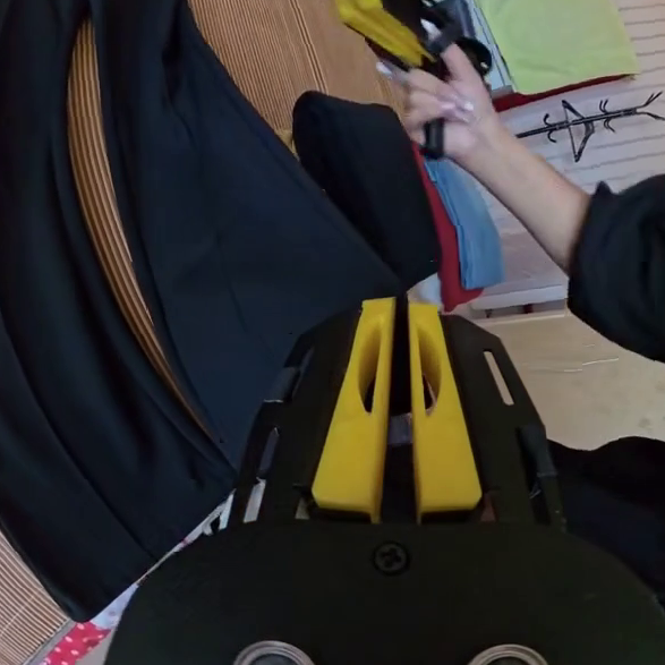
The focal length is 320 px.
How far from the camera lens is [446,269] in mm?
593

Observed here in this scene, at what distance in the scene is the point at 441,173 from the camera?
1.791ft

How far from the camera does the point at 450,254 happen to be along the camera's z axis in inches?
22.85

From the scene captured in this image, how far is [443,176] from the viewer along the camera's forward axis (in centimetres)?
54.9
